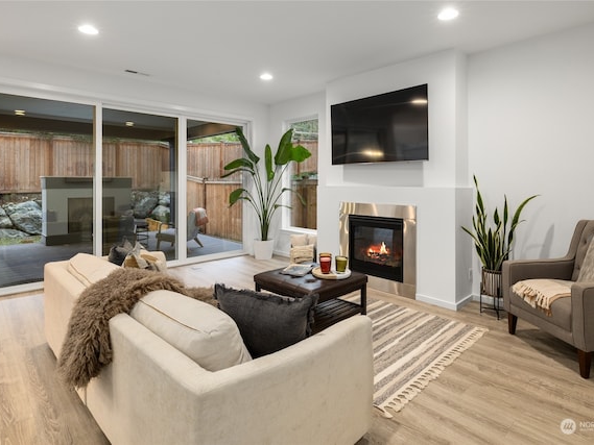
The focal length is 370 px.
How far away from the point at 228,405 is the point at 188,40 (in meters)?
3.38

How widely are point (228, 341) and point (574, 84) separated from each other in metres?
3.61

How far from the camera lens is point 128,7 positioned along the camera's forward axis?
2835 millimetres

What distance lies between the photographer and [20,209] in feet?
13.6

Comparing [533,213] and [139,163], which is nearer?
[533,213]

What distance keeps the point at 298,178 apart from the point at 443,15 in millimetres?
3445

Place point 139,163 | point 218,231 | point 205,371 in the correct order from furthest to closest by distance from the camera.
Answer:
1. point 218,231
2. point 139,163
3. point 205,371

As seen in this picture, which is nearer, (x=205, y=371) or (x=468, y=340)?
(x=205, y=371)

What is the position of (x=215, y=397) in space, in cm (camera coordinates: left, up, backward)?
(23, -49, -102)

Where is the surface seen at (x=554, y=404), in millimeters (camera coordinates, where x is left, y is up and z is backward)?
(-1403, -994, -1973)

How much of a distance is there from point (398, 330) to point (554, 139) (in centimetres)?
222

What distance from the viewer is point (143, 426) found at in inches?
49.5

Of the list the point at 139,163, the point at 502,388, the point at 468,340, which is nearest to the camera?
the point at 502,388

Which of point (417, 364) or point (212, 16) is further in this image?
point (212, 16)

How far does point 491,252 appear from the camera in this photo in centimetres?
340

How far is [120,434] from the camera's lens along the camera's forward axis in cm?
145

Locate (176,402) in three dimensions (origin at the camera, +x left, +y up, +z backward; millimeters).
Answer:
(346, -521, -1066)

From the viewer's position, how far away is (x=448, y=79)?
3594mm

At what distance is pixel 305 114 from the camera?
562 cm

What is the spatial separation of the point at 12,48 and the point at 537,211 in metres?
5.30

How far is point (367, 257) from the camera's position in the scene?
4.37 meters

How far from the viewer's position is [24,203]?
4171 millimetres

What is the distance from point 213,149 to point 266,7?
10.8ft
